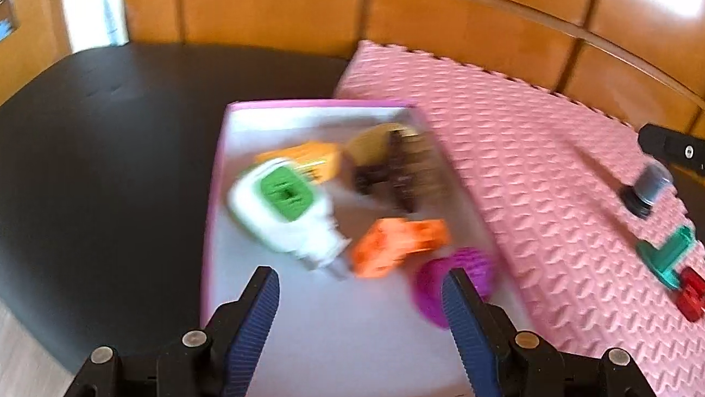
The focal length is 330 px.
Input: how long is the orange block
Measure in centimeters. Return JSON.
Output: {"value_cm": 6.8}
Input: Between the black table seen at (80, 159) and the pink-rimmed tray, which is further from where the shot was taken? Return JSON.
Output: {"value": "black table"}
Input: How far does the black table sit from the brown brush seen at (395, 169)? Measure in centimeters. Return JSON.
Output: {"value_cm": 38.9}
